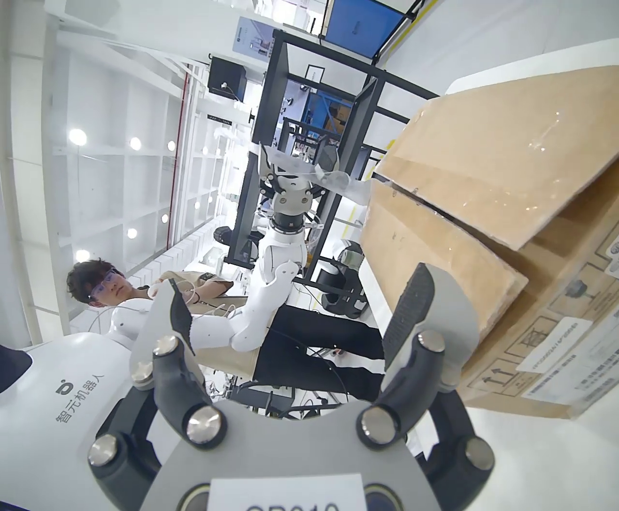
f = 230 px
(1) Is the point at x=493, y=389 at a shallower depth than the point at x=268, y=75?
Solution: Yes.
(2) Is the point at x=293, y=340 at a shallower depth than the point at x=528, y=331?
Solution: No.
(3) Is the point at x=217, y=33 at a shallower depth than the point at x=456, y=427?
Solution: No.
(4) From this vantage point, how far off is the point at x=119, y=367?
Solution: Around 14.3 inches.
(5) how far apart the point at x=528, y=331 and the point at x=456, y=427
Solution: Around 4.9 inches.
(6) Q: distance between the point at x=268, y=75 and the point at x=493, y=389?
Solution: Around 34.5 inches.
